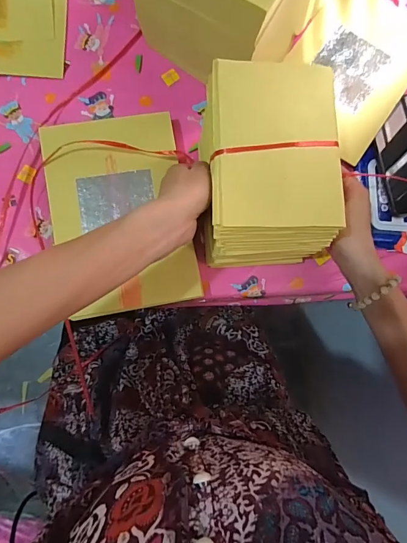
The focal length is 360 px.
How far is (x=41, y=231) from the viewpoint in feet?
1.477

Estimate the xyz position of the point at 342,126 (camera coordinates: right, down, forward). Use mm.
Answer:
(184, -192, 470)

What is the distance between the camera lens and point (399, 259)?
18.48 inches

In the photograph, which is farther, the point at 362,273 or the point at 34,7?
the point at 34,7

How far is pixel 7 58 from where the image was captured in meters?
0.463

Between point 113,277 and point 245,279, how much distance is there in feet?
0.719

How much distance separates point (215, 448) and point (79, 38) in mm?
513

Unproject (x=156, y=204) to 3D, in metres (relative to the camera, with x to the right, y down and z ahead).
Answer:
(-0.038, -0.055, 0.296)

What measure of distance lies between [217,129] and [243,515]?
30.1 centimetres

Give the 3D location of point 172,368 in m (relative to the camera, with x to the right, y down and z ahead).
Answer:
(-0.042, 0.133, 0.511)

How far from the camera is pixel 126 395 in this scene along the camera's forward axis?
0.522 m

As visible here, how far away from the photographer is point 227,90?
33.2 cm

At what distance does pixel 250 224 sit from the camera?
0.323 metres

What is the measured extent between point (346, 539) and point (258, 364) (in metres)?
0.314

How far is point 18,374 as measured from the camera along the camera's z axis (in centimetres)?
117.7

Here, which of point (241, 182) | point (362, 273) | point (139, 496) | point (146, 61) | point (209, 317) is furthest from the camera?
point (209, 317)

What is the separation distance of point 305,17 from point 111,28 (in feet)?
0.875

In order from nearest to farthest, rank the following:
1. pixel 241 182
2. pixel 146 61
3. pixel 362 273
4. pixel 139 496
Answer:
pixel 139 496, pixel 241 182, pixel 362 273, pixel 146 61

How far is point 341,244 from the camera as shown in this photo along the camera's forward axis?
0.383 metres

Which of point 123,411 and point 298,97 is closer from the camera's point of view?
point 298,97

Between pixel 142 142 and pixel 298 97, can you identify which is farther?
pixel 142 142

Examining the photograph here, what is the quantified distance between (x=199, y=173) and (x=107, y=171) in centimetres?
15.2

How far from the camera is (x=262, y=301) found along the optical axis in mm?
522
